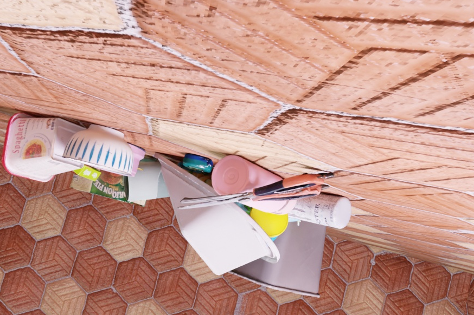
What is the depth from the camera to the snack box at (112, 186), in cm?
128.3
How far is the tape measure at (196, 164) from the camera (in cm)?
88.0
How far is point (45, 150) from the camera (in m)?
0.837
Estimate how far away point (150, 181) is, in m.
1.058
